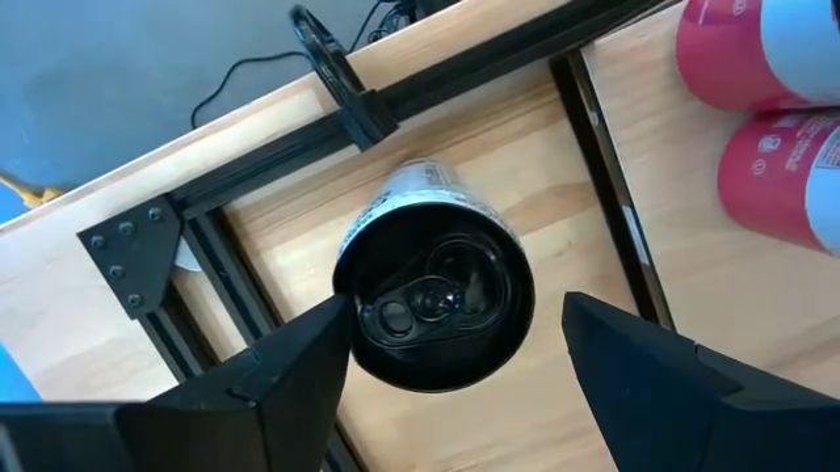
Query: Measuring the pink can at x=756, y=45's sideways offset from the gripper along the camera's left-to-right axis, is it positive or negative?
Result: positive
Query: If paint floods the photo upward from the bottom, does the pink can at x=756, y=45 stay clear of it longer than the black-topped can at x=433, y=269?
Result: yes
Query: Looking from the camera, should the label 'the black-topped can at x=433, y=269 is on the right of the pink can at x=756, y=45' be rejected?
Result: yes
